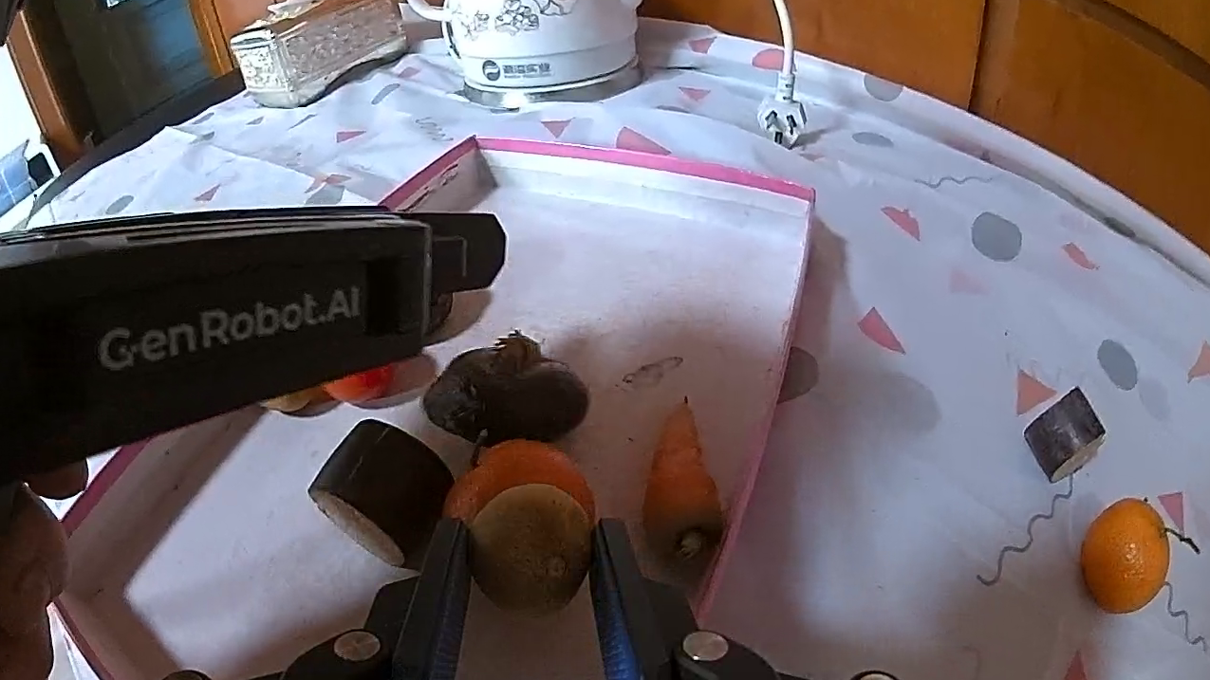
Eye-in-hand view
From where the picture was taken, the pink tray is about 246 mm away.
From the viewpoint of this photo, the brownish kiwi at pixel 532,536 is 111 mm away.
The brownish kiwi at pixel 532,536 has a width of 24 mm.
